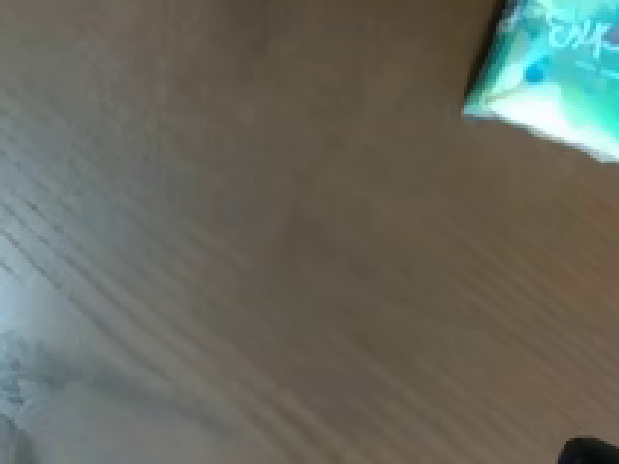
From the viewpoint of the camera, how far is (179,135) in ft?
1.053

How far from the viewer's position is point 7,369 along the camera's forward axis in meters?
0.324

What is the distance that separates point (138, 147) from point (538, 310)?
0.147 m

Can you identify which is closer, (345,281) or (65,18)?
(65,18)

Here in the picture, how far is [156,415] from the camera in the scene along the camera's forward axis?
336 mm

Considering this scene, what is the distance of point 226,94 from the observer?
0.322 metres

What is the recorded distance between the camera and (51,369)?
1.072 ft

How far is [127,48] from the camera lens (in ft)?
1.026

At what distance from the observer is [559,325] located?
0.356m

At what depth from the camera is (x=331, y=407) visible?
0.347m

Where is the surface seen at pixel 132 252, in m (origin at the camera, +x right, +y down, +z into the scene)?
(-0.061, 0.007, 0.325)

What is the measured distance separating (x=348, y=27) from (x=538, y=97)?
63 mm

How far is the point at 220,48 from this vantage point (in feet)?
1.045

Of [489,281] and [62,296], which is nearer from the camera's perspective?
[62,296]

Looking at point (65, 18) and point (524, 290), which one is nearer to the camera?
point (65, 18)

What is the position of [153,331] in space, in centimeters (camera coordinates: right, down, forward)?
(-5.5, 3.5, 33.1)

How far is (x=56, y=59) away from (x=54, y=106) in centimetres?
1.6

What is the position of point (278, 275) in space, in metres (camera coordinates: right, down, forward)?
(-0.012, 0.015, 0.336)

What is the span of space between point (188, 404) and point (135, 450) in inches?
1.00

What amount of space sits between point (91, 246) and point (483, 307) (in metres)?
0.135

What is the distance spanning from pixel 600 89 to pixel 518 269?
0.070m
